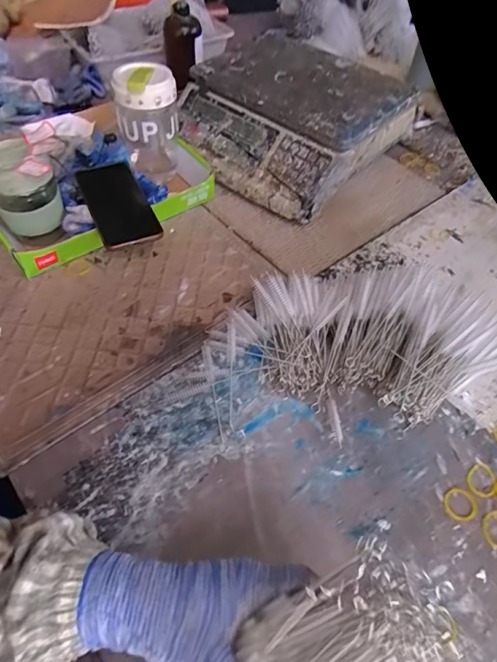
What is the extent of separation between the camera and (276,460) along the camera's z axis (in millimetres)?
435

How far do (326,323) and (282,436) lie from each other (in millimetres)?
137

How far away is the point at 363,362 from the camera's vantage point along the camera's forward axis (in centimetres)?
47.7

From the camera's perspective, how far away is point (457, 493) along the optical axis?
16.47 inches

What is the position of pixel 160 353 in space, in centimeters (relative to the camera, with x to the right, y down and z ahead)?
(-10.2, 2.6, 50.6)

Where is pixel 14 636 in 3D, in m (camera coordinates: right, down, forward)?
(-0.134, 0.175, 0.247)

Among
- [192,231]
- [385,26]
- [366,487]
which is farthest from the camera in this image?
[385,26]

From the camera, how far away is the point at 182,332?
52.8cm

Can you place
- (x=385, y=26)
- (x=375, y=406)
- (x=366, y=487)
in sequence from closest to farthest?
(x=366, y=487), (x=375, y=406), (x=385, y=26)

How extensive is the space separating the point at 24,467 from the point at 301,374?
0.29m

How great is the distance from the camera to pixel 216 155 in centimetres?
67.1

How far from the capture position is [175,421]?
0.46m

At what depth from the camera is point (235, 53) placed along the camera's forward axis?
2.370ft

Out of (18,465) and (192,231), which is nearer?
(18,465)

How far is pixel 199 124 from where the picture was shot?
2.265 feet

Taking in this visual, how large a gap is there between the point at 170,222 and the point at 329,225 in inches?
9.20

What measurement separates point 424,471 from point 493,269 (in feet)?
1.07

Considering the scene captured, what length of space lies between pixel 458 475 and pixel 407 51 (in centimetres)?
89.8

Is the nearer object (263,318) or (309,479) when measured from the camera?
(309,479)

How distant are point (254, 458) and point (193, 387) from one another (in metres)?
0.10

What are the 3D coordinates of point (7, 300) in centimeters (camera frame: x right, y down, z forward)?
(-29.9, -3.8, 54.4)

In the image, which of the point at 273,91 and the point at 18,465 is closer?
the point at 18,465

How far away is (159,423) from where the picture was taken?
457 millimetres
